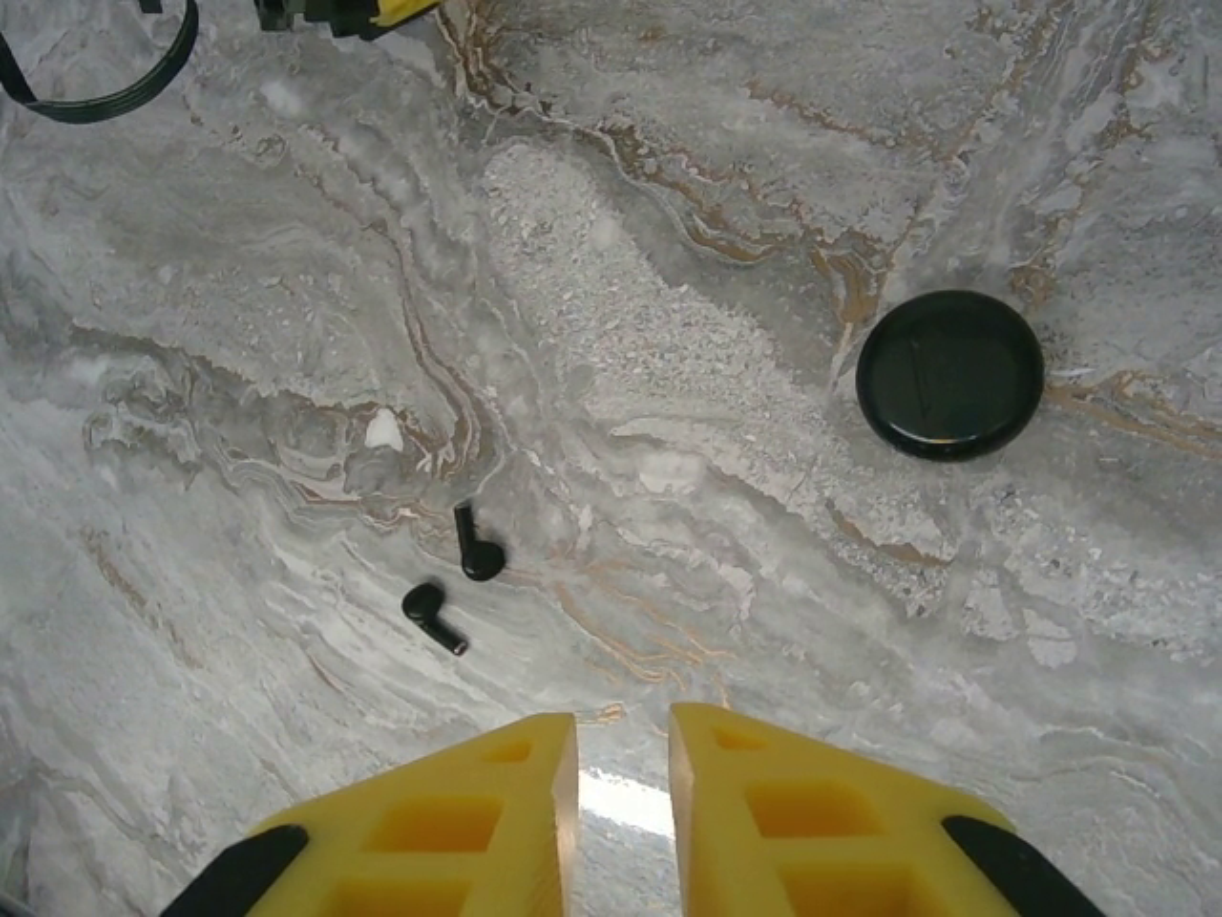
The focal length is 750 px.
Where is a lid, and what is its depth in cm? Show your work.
Pixel: (951, 362)
Opposite edges: (949, 291), (949, 459)
Span in the image = 459 - 291 = 168 px
Physical span ≈ 4.8 cm
Depth = focal length * physical span / span in the image = 750 * 4.8 / 168 = 21.4 cm
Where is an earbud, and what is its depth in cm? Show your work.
Pixel: (482, 554)
Opposite edges: (456, 523), (495, 576)
Span in the image = sqrt((495 - 456)^2 + (576 - 523)^2) = 66 px
Physical span ≈ 2.7 cm
Depth = focal length * physical span / span in the image = 750 * 2.7 / 66 = 30.7 cm
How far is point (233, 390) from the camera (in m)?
0.37
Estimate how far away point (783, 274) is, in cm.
24.7
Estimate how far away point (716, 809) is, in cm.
6.5
